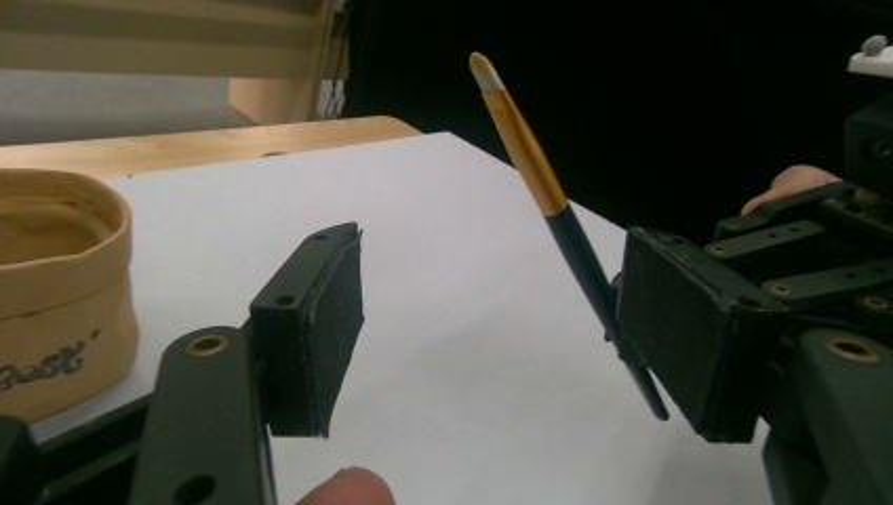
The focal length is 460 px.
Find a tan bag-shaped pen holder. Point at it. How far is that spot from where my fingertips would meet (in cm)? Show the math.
Where the fingertips would meet: pixel (486, 260), depth ≈ 11.2 cm
Tan bag-shaped pen holder: pixel (70, 337), depth ≈ 16.4 cm
Ahead = object depth - fingertip depth = 16.4 - 11.2 = 5.2 cm
Right of the fingertips ≈ -14.6 cm
Down from the fingertips ≈ 2.9 cm
Distance = sqrt(ahead^2 + right^2 + down^2) = sqrt(5.2^2 + (-14.6)^2 + 2.9^2) = 15.8 cm
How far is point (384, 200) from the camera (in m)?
0.41
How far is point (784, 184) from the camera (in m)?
0.20
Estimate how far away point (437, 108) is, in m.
1.42
